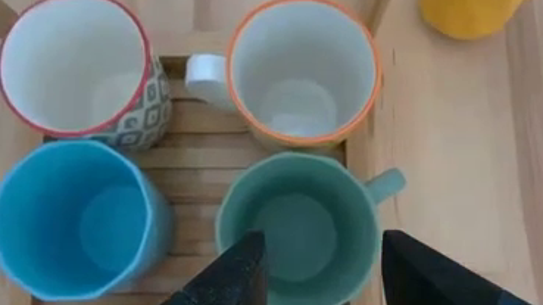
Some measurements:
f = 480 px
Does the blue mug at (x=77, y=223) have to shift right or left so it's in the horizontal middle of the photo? right
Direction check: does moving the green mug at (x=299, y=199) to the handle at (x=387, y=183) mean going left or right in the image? right
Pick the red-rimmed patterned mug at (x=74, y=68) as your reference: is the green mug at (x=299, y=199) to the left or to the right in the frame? right
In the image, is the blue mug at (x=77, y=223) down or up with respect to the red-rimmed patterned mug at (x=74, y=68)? down
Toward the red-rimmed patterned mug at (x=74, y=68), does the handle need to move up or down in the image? up
